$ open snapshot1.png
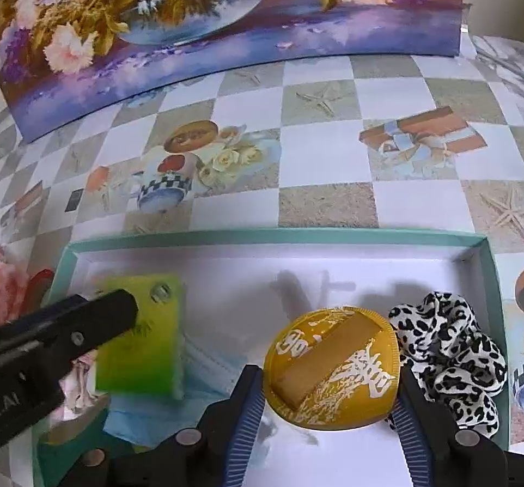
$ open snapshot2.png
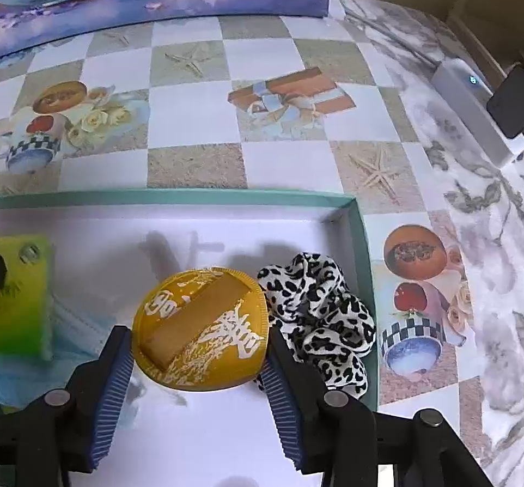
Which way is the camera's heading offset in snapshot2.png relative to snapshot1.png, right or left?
Right.
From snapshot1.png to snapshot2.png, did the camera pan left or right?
Right.
